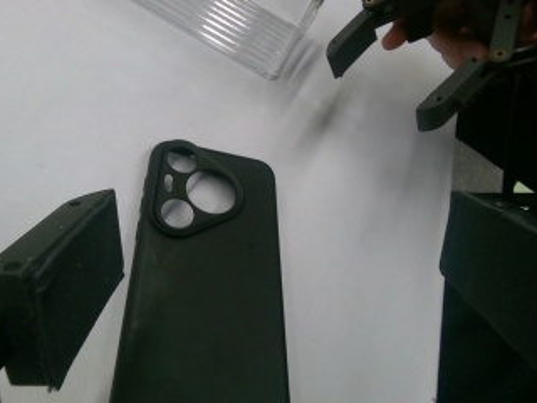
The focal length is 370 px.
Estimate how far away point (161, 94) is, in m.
0.248
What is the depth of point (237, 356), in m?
0.164
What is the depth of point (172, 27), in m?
0.287
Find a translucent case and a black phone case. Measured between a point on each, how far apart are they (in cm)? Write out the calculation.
Translucent case: pixel (244, 29), depth: about 31.7 cm
Black phone case: pixel (202, 338), depth: about 16.3 cm
Difference across the image: about 21.2 cm
Depth difference = 31.7 - 16.3 = 15.4 cm
Distance = sqrt(difference across the image^2 + depth difference^2) = sqrt(21.2^2 + 15.4^2) = 26.2 cm
